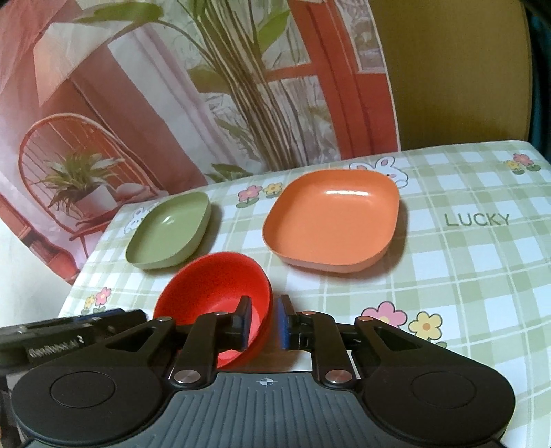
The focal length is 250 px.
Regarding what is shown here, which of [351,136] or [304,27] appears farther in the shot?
[351,136]

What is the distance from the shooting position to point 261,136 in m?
0.43

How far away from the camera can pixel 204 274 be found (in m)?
0.23

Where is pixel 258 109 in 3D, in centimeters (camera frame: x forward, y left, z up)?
(38.8, 1.1, 21.9)

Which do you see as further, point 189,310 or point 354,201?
point 354,201

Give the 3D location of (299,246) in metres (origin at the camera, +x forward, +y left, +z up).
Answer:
(0.292, -0.038, -0.004)

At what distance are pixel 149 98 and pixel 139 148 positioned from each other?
0.12m

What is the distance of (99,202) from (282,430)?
733mm

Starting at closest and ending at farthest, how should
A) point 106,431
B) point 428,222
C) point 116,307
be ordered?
point 106,431 < point 428,222 < point 116,307

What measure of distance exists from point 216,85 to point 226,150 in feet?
0.44

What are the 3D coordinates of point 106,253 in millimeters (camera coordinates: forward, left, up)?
(463, 325, -22)

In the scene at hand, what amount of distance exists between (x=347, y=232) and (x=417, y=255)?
3.25 inches

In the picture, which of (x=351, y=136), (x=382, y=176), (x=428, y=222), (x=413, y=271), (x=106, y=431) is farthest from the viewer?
(x=351, y=136)

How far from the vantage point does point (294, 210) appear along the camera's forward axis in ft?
1.07

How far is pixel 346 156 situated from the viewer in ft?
1.39

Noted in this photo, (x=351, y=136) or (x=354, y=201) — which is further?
(x=351, y=136)

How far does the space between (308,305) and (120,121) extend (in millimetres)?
462

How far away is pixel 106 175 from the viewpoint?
0.52 metres

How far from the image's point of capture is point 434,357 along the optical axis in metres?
0.06

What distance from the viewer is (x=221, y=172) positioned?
0.52 m

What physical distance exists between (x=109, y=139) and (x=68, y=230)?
0.43 meters

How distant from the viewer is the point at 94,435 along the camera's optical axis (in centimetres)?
3.1

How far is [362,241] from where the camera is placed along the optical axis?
26.3 cm
